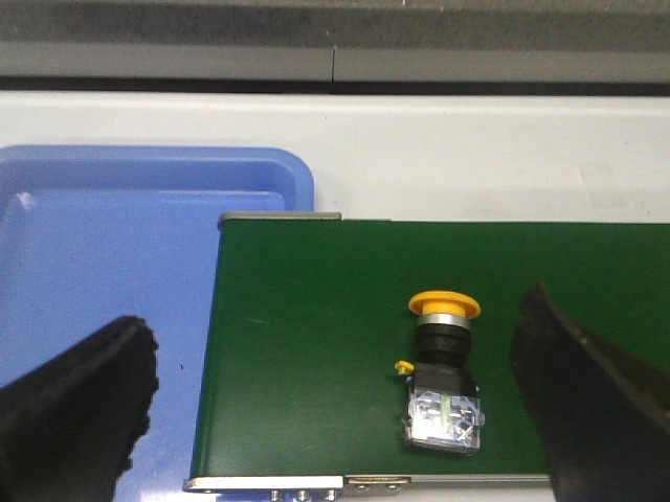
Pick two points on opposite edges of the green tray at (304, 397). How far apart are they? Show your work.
Actual size ≈ 14.6 cm
Edges: (429, 479), (433, 223)
Size in pixels = sqrt((433 - 429)^2 + (479 - 223)^2) = 256 px
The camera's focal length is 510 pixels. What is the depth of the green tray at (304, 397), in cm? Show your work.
Distance = focal length * actual size / size in pixels = 510 * 14.6 / 256 = 29.1 cm
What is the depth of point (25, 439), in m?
0.064
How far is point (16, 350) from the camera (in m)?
0.347
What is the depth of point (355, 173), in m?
0.431
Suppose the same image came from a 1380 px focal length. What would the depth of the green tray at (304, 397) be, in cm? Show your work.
Distance = focal length * actual size / size in pixels = 1380 * 14.6 / 256 = 78.7 cm
